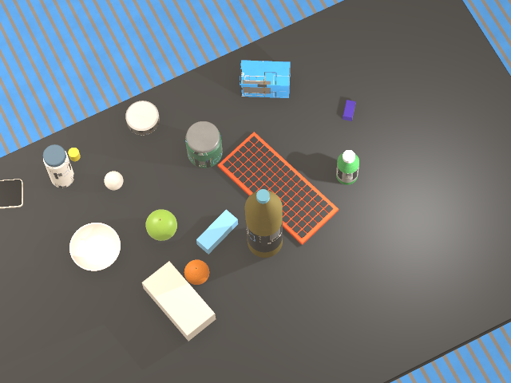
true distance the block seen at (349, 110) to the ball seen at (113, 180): 63cm
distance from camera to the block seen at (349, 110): 374cm
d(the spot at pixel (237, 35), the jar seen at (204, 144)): 106cm
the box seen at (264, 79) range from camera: 372cm
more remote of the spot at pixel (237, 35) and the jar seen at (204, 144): The spot at pixel (237, 35)
